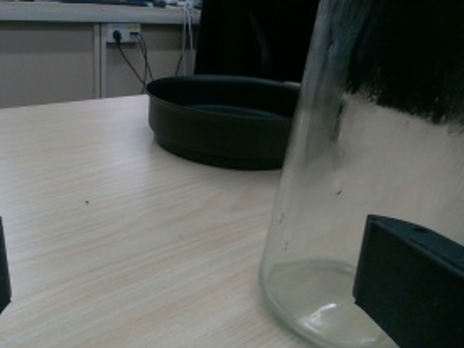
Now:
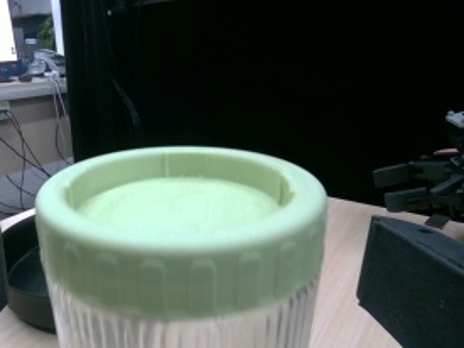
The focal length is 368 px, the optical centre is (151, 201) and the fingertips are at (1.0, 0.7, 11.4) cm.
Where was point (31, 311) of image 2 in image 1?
[182, 132]
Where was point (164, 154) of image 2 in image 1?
out of view
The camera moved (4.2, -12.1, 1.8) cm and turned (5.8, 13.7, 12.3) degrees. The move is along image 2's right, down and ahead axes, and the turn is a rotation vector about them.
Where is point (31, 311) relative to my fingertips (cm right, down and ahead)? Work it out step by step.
Match in image 1: (182, 132)
Lens distortion: small
With the camera's turn undone = (182, 132) rotated by (-5.8, -13.7, -12.3) degrees = (83, 174)
Shift in y = 174 - 311 = -137 px
Pixels from centre = 174 - 201 = -27 px
Depth = (focal length · move down - pixels from centre · move ahead) / shift = (368 · (-12.1) - (-27) · 1.8) / (-137) = (-4452.8 - (-48.6)) / (-137) = -4404.2 / (-137) = 32.1 cm
Right of the camera ≈ -10.6 cm
Down from the camera ≈ 9.7 cm
From the fingertips = (right, down, depth) - fingertips = (-10.6, 9.7, 32.1) - (1.0, 0.7, 11.4) = (-11.6, 9.0, 20.7) cm
Between the fingers? no
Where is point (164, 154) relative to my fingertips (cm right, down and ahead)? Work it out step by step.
Match in image 1: out of view, so can't triangulate
Depth ≈ 13.5 cm
Right of the camera = (x - centre x) · depth / focal length = (164 - 151) · 13.5 / 368 = 0.5 cm
Down from the camera = (y - centre y) · depth / focal length = (154 - 201) · 13.5 / 368 = -1.7 cm
From the fingertips = (right, down, depth) - fingertips = (0.5, -1.7, 13.5) - (1.0, 0.7, 11.4) = (-0.5, -2.4, 2.1) cm
Between the fingers? no
